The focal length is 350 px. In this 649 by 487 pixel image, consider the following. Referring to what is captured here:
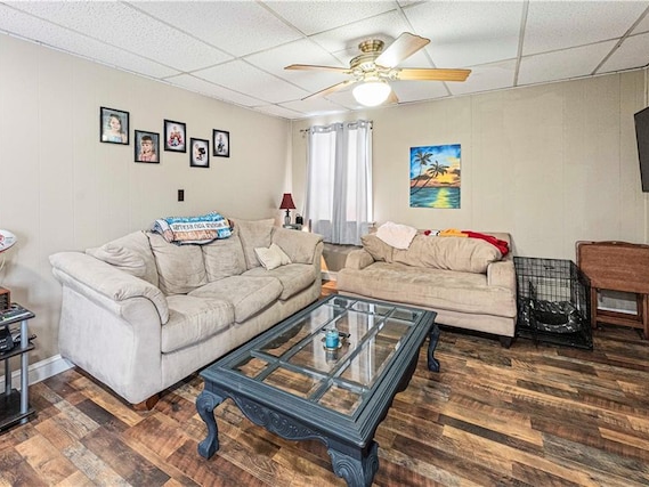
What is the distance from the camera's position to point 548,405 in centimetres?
215

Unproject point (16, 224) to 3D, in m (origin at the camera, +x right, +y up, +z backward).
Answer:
(-2.09, 0.13, -2.31)

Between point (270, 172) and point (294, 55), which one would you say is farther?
point (270, 172)

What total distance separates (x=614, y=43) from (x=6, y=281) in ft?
15.1

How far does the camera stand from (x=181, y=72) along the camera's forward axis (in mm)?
3022

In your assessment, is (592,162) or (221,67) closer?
(221,67)

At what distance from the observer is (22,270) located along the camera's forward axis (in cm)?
234

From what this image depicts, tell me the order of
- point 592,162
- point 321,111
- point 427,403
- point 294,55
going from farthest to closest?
1. point 321,111
2. point 592,162
3. point 294,55
4. point 427,403

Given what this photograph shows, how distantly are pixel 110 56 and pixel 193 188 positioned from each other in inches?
53.4

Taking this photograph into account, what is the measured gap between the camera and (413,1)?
1983 mm

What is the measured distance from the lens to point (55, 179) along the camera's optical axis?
2.50 m

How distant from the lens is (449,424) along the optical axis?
197 cm

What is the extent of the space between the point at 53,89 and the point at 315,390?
2751mm

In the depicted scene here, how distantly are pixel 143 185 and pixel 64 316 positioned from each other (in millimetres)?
1273

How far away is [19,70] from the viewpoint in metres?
2.29

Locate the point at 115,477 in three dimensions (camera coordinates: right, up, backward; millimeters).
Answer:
(-966, -1082, -1589)

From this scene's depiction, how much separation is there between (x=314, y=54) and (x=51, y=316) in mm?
2765

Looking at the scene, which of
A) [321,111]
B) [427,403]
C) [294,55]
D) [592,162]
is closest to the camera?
[427,403]

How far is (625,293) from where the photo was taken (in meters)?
3.47

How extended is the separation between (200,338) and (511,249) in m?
3.28

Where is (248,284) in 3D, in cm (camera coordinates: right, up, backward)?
(-66, -35, -298)

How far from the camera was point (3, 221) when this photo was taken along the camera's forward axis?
2251 millimetres

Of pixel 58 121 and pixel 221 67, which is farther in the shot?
pixel 221 67
